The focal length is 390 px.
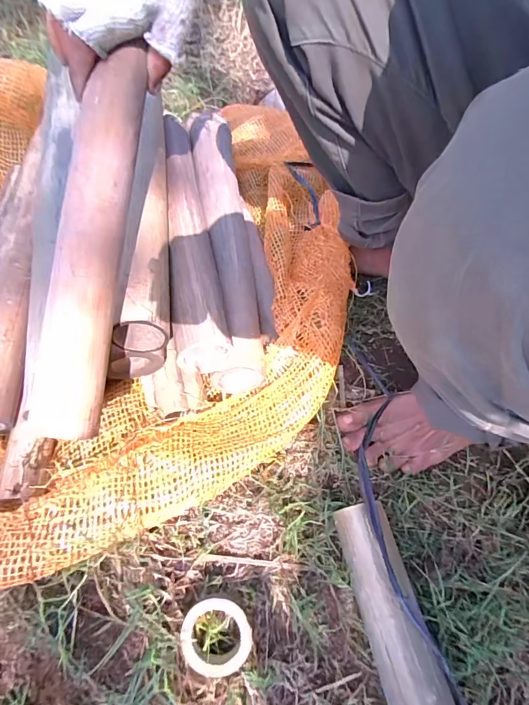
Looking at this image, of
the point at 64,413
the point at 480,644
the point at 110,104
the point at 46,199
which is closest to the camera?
the point at 64,413

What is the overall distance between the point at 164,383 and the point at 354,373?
25.5 centimetres

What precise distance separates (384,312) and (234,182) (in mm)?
299

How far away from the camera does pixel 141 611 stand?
37.8 cm

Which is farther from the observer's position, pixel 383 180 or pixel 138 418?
pixel 138 418

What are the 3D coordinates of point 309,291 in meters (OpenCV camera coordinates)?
(0.058, -0.078, 0.494)

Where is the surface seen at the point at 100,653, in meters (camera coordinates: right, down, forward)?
(-0.157, 0.288, 0.374)

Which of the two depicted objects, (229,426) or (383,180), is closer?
(383,180)

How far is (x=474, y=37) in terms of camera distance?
0.292m

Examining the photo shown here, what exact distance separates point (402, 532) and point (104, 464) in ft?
1.104

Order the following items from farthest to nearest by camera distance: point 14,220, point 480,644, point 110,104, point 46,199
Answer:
point 14,220
point 46,199
point 480,644
point 110,104

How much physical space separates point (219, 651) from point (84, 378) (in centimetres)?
29.3

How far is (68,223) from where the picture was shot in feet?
1.023

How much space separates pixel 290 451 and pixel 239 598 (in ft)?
0.543

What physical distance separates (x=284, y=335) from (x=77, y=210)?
0.867 feet

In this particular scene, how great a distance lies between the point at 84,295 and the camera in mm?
309

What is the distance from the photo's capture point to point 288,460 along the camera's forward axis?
47.9cm

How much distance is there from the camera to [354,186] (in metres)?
0.424

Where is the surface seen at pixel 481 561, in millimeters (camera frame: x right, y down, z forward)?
(233, 225, 420)

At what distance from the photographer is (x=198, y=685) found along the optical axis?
0.366 metres

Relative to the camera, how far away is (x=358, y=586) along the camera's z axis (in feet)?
1.247

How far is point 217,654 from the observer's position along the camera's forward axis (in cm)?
37.4
